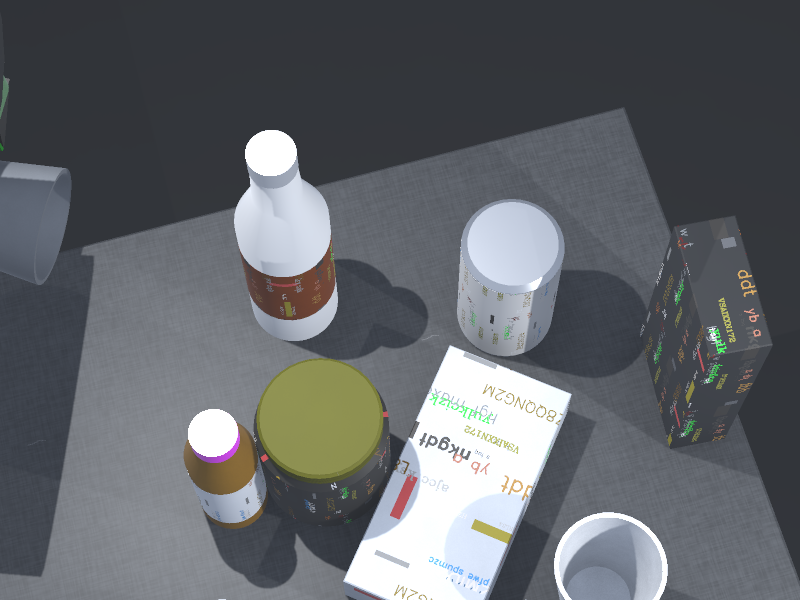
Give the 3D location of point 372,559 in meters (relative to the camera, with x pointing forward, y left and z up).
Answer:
(1.168, 0.018, -0.166)

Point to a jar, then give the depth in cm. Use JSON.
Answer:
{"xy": [323, 442], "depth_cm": 112.6}

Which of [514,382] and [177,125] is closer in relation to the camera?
[514,382]

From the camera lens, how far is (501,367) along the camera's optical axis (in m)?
1.22

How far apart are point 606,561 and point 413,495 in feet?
0.44

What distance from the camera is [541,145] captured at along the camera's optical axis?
1322 mm

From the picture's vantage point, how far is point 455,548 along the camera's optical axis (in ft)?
3.84

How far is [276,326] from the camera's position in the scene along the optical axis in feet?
4.09

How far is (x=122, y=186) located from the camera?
2134 millimetres

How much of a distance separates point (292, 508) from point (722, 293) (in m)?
0.32

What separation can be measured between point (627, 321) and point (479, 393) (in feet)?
0.43

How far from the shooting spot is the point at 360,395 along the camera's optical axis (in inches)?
44.77

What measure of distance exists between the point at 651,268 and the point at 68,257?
1.348 ft

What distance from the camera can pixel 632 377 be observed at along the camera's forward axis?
4.117ft

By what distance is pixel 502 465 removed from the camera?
3.907 ft

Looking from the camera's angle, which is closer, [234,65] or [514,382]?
[514,382]

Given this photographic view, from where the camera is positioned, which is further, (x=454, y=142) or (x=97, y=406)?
(x=454, y=142)

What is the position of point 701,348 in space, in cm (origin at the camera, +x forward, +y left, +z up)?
(108.5, -17.9, -2.9)
